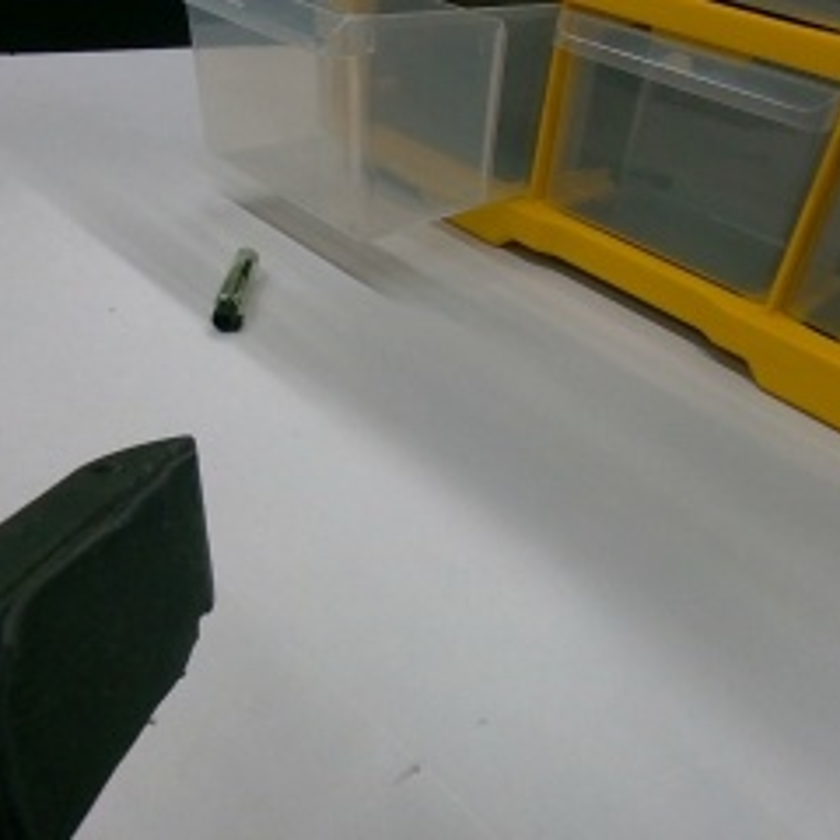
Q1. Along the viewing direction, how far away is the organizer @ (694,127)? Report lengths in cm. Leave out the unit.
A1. 28.4

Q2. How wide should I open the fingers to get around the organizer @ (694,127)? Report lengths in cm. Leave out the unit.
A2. 7.8

